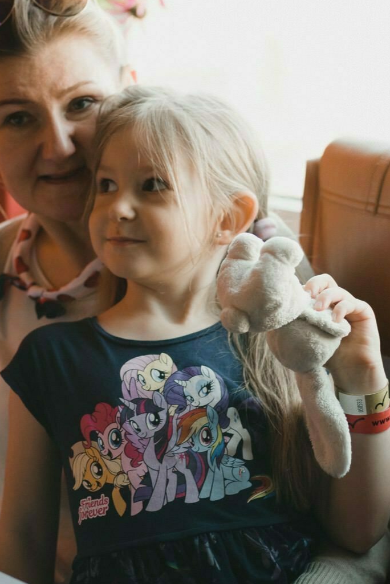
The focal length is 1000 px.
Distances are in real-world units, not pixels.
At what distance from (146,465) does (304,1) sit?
90 cm

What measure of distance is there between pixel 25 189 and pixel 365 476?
602 millimetres

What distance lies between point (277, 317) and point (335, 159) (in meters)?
0.46

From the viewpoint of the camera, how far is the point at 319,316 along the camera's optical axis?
36.3 inches

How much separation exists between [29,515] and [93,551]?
0.45 ft

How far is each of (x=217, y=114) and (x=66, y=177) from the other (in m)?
0.27

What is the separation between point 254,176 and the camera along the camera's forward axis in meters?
1.17

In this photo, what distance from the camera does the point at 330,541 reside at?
1113 millimetres

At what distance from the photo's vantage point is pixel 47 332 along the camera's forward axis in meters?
1.15

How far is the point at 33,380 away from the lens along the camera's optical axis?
3.70ft

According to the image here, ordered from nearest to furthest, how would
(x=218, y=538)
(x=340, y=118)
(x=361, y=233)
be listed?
(x=218, y=538) → (x=361, y=233) → (x=340, y=118)

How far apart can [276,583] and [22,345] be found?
15.3 inches

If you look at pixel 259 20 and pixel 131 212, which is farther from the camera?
pixel 259 20

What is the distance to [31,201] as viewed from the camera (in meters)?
1.35

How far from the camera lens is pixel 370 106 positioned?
1.55 metres

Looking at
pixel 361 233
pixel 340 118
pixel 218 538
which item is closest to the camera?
pixel 218 538

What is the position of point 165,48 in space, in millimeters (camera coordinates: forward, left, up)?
(1923, 58, 470)

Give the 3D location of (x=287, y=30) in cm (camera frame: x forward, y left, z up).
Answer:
(167, -15, 43)

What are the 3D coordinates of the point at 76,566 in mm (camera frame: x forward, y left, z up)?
(1077, 128, -297)

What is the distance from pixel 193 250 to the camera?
1.11m

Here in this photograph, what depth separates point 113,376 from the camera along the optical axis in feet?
3.57

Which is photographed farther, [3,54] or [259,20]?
[259,20]
